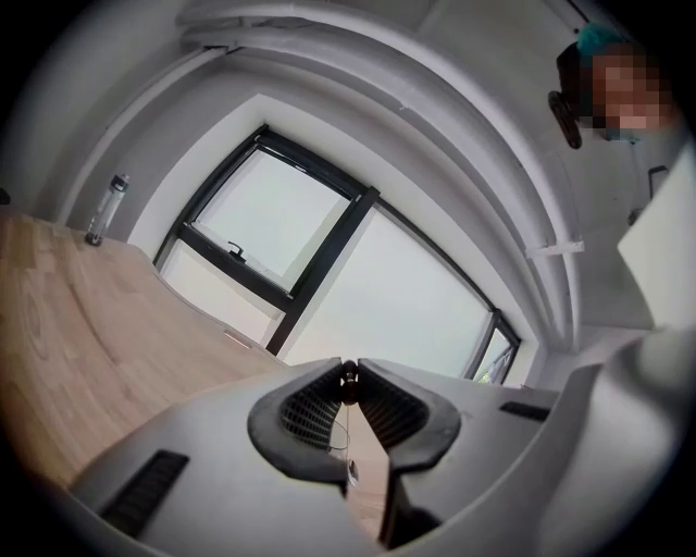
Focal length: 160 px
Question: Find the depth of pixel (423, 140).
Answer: 73.4 centimeters

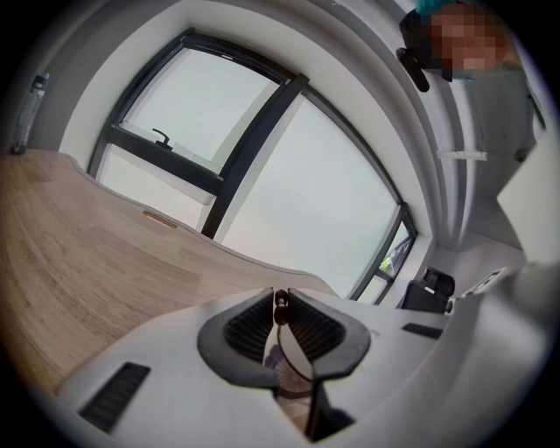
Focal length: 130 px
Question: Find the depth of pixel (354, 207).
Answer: 106.3 centimeters

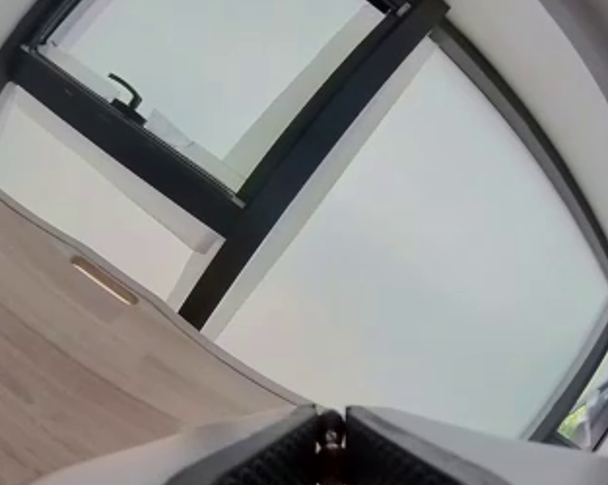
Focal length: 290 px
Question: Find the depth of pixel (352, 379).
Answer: 90.0 centimeters

